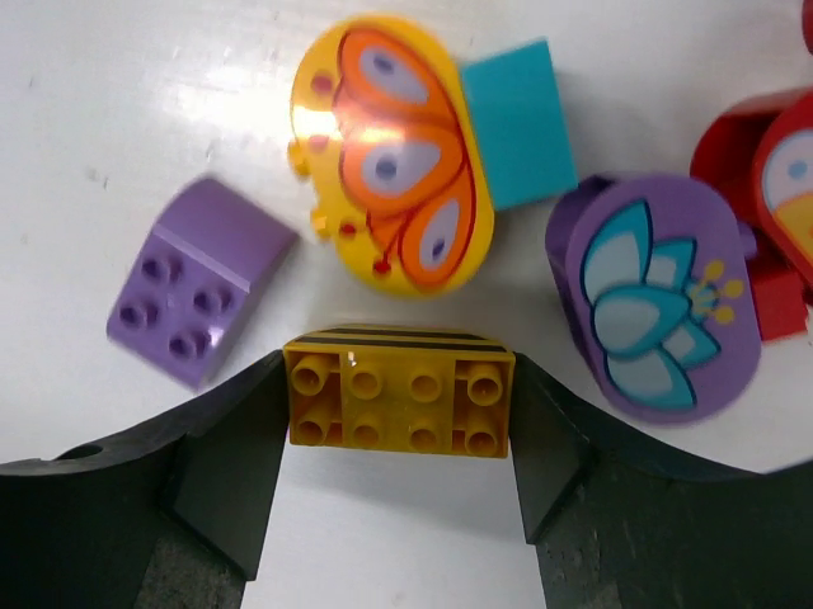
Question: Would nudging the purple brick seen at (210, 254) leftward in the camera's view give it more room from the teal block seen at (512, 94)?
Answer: yes

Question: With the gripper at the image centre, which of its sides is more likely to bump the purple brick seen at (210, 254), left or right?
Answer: left

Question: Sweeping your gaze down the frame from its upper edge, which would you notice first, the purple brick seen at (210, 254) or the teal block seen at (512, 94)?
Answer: the teal block

